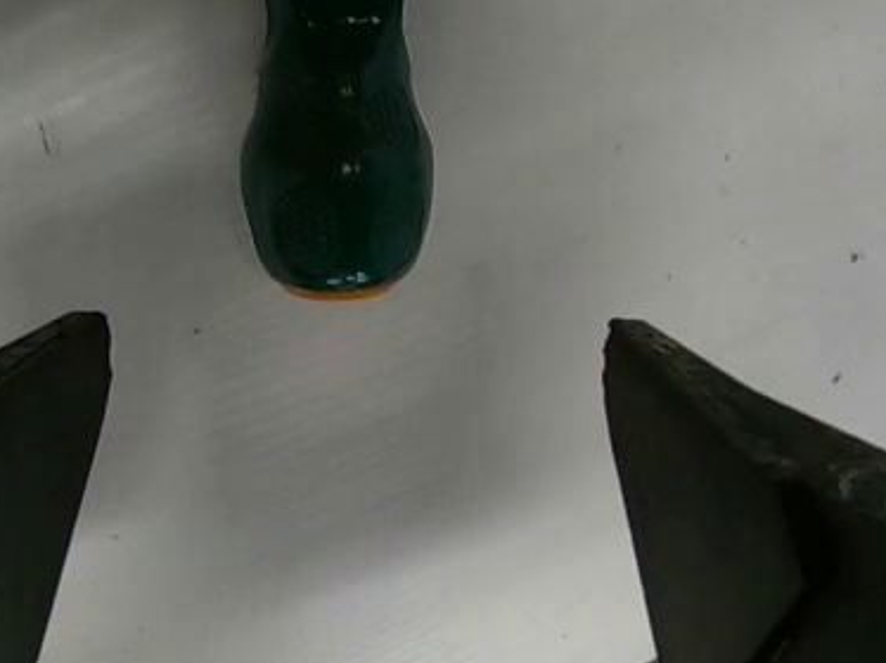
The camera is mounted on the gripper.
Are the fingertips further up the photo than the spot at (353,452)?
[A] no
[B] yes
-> B
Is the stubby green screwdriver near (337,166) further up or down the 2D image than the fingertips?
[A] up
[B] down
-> A
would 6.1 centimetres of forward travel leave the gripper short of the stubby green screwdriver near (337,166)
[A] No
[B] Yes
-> A
